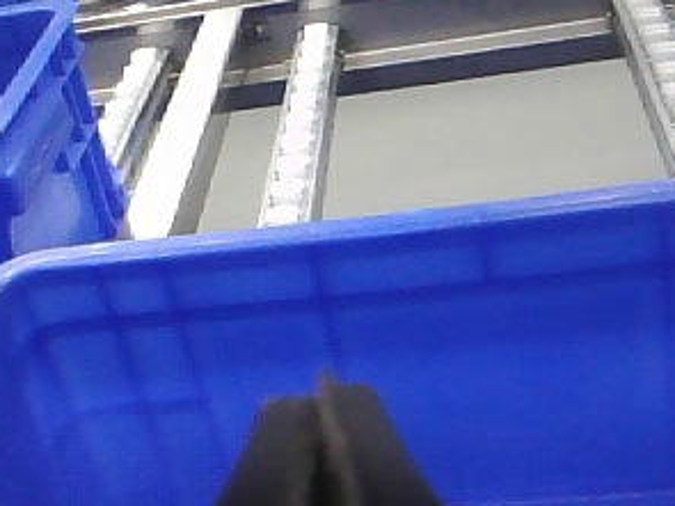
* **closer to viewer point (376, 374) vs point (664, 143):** Point (376, 374)
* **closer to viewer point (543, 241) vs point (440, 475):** Point (543, 241)
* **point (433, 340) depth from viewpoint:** 47.0 cm
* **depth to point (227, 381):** 49.1 cm
